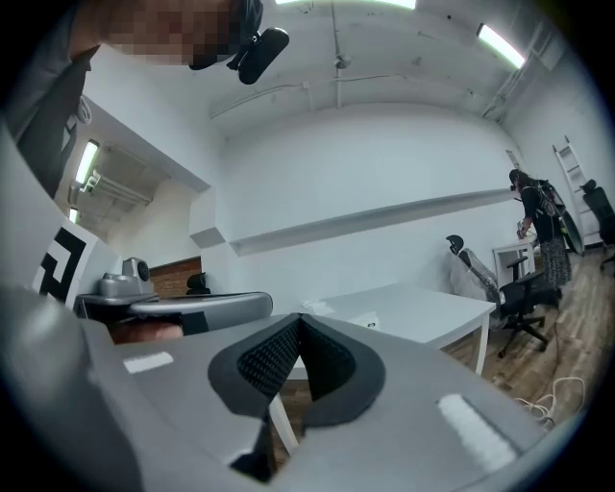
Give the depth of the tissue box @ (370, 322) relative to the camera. About 0.5m
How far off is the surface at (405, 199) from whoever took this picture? About 1.2m
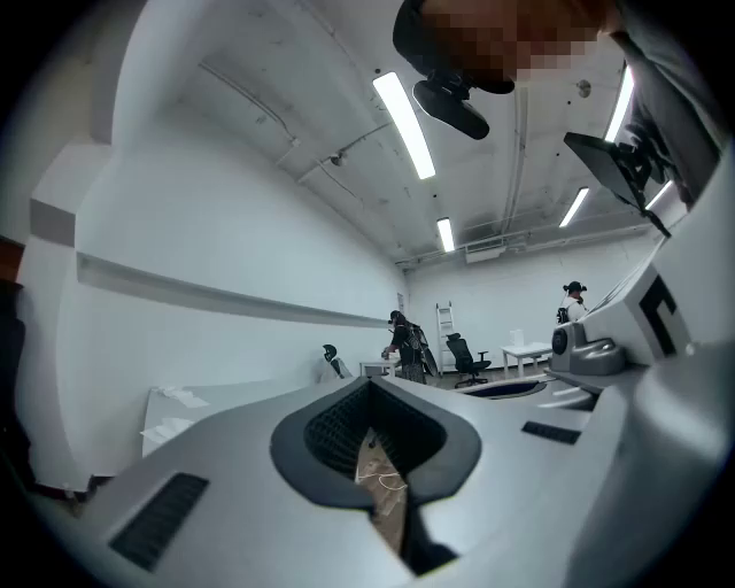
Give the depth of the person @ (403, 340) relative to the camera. About 2.4m
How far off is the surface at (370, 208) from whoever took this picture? About 2.7m
